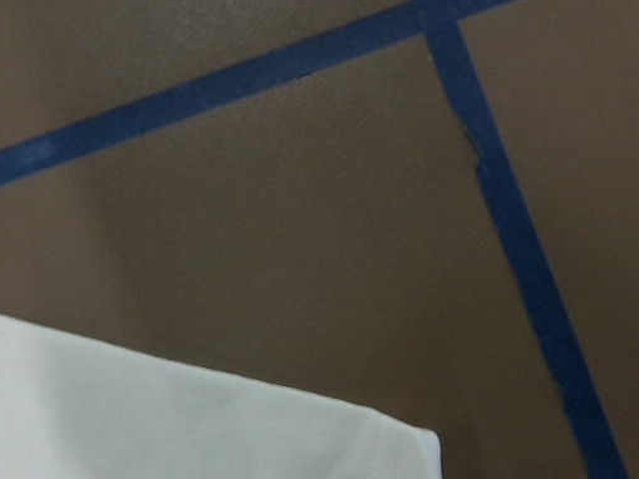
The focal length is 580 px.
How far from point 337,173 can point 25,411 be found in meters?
0.11

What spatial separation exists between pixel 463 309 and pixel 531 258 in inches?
0.92

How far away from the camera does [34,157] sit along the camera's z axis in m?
0.17

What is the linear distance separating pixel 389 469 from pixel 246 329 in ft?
0.18

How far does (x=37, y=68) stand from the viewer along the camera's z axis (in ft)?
0.57

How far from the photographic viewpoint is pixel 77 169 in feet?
0.56

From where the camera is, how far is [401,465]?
0.16m

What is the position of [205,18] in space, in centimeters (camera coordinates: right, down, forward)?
(-3.4, -6.5, 17.1)

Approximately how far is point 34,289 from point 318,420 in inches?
3.52

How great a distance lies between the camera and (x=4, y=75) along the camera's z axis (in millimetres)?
173

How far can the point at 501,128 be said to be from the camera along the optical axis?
164 mm

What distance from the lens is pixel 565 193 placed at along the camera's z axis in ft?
0.53

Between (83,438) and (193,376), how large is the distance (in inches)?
1.40

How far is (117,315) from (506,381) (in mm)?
111

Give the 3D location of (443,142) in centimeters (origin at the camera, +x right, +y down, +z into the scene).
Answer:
(3.5, -2.8, 16.4)

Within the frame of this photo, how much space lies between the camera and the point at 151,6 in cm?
17.2

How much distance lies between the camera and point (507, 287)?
0.527ft

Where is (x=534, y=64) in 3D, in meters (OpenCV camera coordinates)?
(0.061, -0.050, 0.164)
